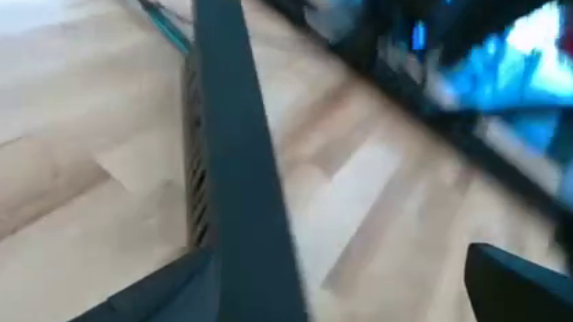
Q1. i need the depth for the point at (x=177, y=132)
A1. 13.8 in

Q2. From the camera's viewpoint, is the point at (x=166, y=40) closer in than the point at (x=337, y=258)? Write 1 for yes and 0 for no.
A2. 0

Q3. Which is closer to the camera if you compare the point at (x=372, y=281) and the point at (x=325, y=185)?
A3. the point at (x=372, y=281)

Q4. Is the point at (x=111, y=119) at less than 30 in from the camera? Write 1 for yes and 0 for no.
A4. 1

